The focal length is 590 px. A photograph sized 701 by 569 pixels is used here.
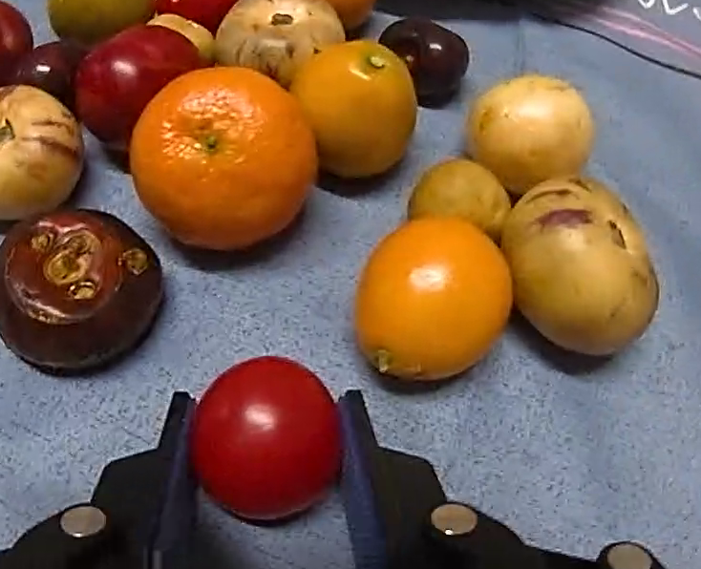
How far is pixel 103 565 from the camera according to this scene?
0.069 metres

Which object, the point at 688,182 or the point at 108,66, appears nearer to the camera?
the point at 108,66

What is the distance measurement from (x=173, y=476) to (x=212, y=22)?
162 mm

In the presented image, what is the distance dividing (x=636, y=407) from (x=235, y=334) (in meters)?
0.107

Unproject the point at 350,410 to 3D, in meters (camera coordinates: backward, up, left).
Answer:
(-0.112, -0.024, 0.000)

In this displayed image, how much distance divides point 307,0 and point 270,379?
133mm

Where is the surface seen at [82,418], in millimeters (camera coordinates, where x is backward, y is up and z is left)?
(-122, -31, 60)

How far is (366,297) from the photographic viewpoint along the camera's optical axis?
0.126 meters

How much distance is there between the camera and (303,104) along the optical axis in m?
0.150

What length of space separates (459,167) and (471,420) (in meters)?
0.065

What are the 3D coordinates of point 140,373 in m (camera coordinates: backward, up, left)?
(-0.131, -0.021, 0.049)

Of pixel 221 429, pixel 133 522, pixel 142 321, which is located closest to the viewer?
pixel 133 522

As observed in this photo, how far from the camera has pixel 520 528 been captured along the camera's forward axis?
0.122 meters

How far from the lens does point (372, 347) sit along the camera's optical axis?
0.413 ft

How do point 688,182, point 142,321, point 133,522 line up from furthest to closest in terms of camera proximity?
point 688,182 > point 142,321 > point 133,522

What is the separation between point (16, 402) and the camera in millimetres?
121

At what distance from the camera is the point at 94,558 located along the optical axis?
0.226 feet

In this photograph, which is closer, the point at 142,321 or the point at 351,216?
the point at 142,321

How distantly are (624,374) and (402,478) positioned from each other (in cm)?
8.6

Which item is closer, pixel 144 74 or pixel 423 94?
pixel 144 74

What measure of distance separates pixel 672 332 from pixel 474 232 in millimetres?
77

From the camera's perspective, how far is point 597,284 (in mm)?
125

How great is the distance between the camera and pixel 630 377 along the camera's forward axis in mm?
147
